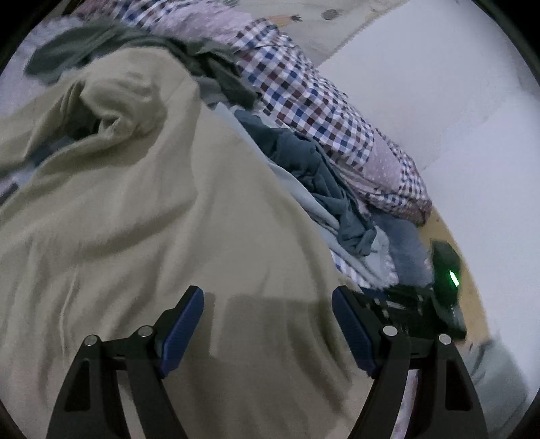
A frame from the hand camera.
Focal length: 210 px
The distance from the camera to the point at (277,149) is 31 cm.
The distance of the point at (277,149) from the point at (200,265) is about 25 cm.
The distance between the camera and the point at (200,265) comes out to 13 cm.
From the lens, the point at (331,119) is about 60 cm away.
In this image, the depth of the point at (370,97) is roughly 86 cm.
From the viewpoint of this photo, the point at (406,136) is 100 cm away.
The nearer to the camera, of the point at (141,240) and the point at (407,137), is the point at (141,240).
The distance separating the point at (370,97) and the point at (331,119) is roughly 59 cm.
